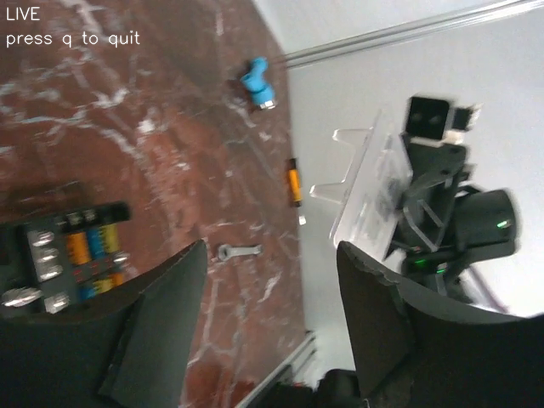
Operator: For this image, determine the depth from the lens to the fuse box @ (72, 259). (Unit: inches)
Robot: 8.1 in.
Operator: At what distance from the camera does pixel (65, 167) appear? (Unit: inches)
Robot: 9.3 in.
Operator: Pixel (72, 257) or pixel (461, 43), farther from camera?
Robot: Pixel (461, 43).
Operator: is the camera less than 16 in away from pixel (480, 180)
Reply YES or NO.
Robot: NO.
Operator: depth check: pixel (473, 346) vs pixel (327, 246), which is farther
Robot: Pixel (327, 246).
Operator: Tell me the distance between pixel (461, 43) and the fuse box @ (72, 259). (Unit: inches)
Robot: 34.7 in.
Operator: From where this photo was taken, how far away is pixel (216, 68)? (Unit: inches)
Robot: 18.7 in.
